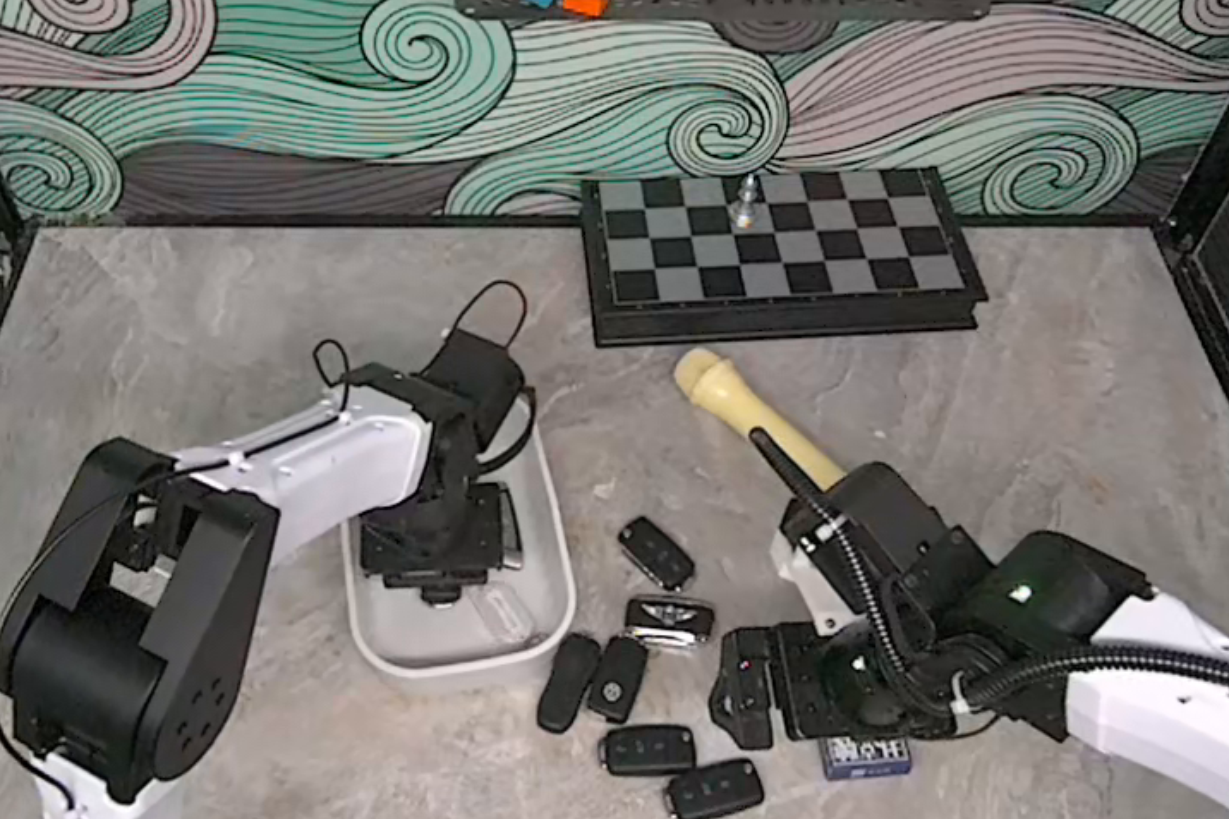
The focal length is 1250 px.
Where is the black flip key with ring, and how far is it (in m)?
(641, 536), 0.999 m
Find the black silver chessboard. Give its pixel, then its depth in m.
(747, 256), 1.157 m
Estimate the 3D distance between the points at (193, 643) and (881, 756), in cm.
54.7
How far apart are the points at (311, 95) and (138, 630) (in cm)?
73.3
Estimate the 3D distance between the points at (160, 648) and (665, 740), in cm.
46.5
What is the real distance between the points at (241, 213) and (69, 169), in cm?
17.1
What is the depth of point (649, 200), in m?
1.211
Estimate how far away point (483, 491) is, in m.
0.914
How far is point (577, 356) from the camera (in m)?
1.133
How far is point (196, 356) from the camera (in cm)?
113.3
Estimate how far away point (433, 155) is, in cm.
120.7
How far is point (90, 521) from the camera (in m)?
0.547
